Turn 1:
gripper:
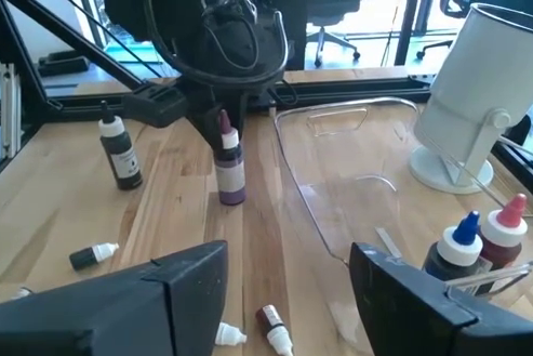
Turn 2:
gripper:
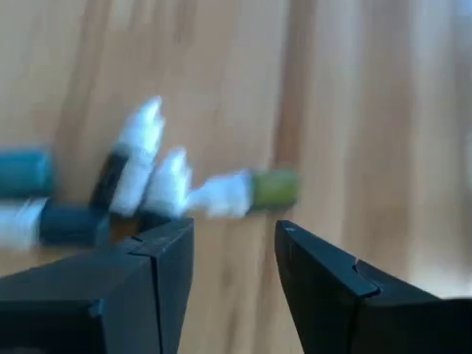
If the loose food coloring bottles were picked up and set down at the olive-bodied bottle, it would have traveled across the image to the right.
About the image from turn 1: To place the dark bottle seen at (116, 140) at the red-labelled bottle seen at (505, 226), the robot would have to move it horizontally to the right in the image.
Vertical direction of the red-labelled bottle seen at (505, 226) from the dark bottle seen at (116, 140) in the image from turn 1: down
